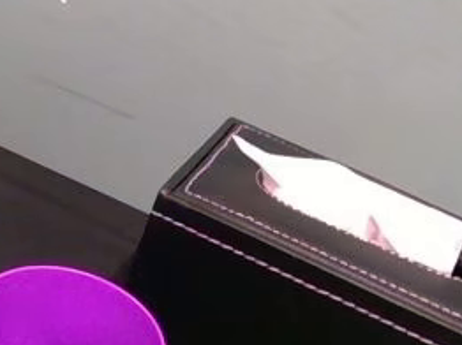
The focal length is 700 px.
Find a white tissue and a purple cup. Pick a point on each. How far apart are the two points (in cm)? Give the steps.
White tissue: at (325, 190), depth ≈ 33.0 cm
Purple cup: at (62, 338), depth ≈ 25.7 cm
Difference in the image plane ≈ 12.8 cm
Depth difference = 33.0 − 25.7 = 7.3 cm
Total distance = √(difference in the image plane² + depth difference²) = √(12.8² + 7.3²) = 14.7 cm
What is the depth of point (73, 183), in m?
0.470
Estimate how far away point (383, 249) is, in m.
0.308
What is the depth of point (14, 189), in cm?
44.1
